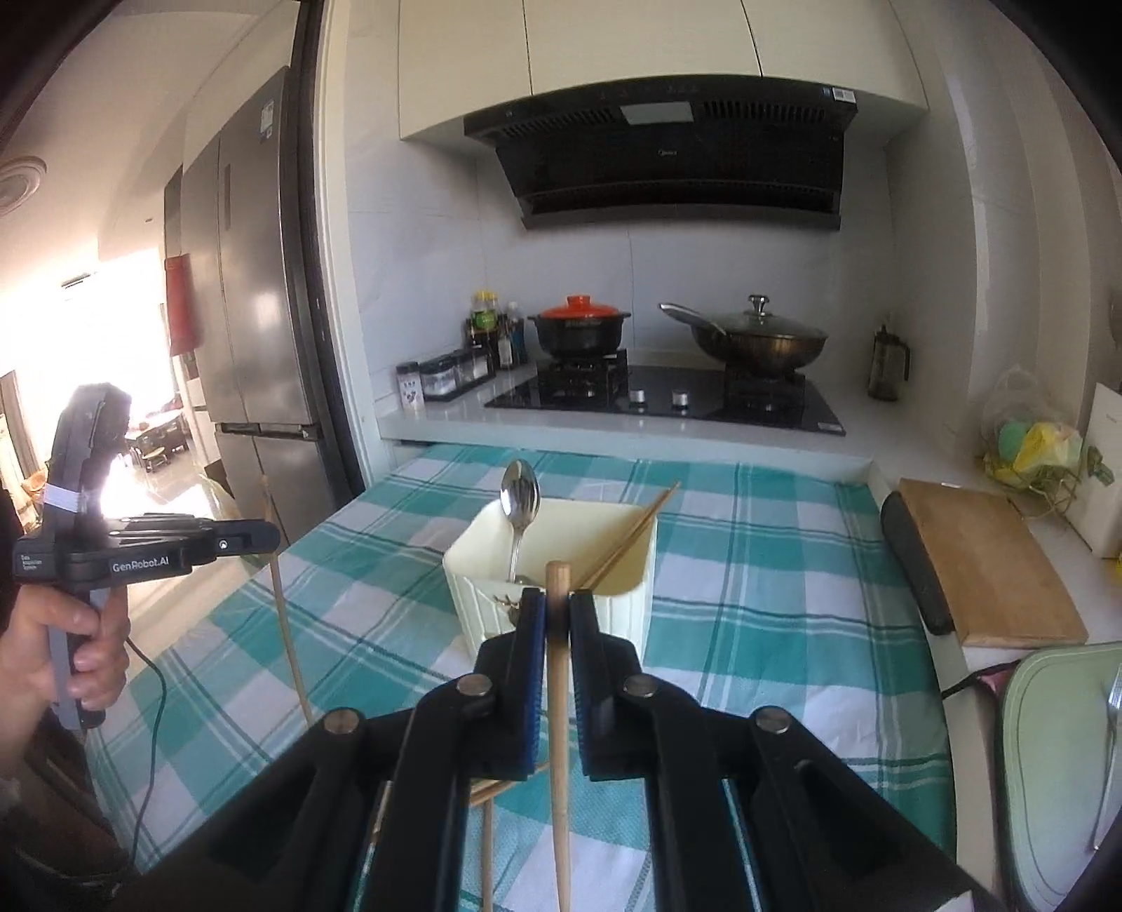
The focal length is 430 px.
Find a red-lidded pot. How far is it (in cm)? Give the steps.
Location: (582, 327)
Edge pixels: (536, 328), (622, 324)
Size in the image = √((622 - 536)² + (328 - 324)²) = 86 px
Real size ≈ 20.2 cm
Distance = focal length · real size / size in the image = 430 · 20.2 / 86 = 101.0 cm
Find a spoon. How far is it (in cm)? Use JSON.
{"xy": [519, 495], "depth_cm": 40.4}
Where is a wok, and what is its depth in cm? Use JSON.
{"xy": [765, 343], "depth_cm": 73.0}
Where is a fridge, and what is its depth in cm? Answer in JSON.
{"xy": [259, 327], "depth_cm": 92.3}
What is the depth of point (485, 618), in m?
0.331
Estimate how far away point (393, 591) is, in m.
0.487
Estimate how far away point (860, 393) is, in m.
0.902
